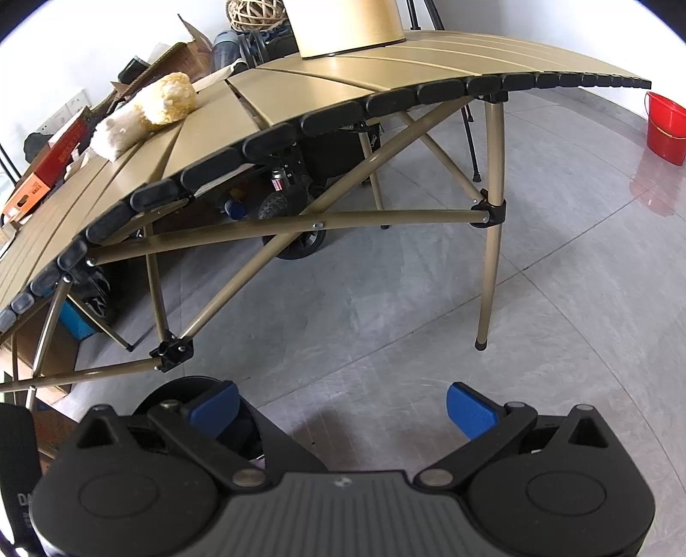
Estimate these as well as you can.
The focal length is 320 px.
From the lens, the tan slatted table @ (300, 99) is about 6.0 in away.
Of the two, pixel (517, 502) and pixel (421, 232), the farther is pixel (421, 232).
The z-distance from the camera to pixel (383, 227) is 32.9 in.
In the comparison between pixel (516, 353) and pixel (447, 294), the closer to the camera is pixel (516, 353).
